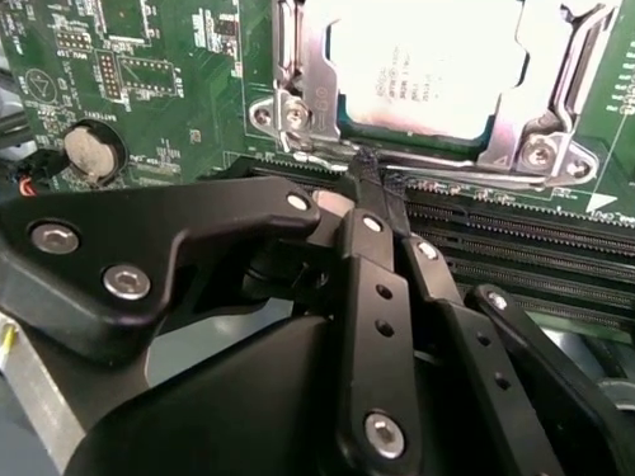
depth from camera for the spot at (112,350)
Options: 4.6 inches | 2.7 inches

2.7 inches

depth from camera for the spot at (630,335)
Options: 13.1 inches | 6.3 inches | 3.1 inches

6.3 inches

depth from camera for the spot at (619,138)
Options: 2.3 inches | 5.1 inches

5.1 inches

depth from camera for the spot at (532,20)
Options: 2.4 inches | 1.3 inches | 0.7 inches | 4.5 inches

4.5 inches

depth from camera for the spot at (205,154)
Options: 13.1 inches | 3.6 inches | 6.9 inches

6.9 inches

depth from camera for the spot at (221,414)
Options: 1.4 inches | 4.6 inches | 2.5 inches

2.5 inches

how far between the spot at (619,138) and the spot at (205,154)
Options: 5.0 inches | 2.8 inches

5.0 inches

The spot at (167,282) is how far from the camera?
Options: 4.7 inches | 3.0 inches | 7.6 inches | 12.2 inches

3.0 inches

